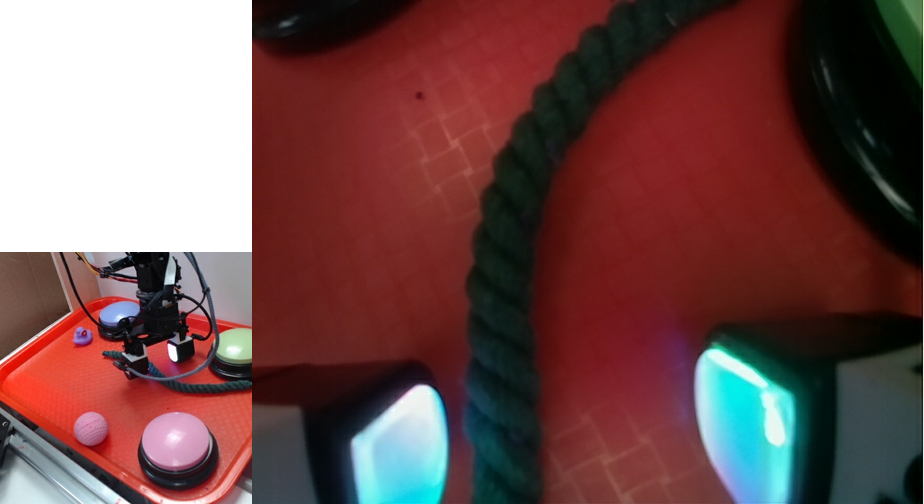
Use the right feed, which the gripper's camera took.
[request] Is the camera more than 3.3 centimetres away from the spot at pixel (287, 306)?
A: No
B: Yes
[reply] B
[request] How far into the scene is the spot at pixel (618, 153), counting from the camera?
A: 2.9 centimetres
B: 5.9 centimetres
C: 11.9 centimetres
D: 1.5 centimetres
[reply] B
[request] I want to know how far the spot at pixel (433, 26) is from the spot at pixel (400, 174).
A: 1.2 centimetres
B: 4.9 centimetres
C: 3.1 centimetres
D: 1.9 centimetres
[reply] C
[request] Give me the depth of the spot at pixel (400, 174).
A: 12.6 centimetres
B: 6.1 centimetres
[reply] B
[request] Check whether the distance from the camera to the spot at pixel (286, 257) is below 10 centimetres.
A: Yes
B: No
[reply] A
[request] the depth at the spot at pixel (302, 64)?
A: 3.8 centimetres
B: 6.8 centimetres
[reply] B
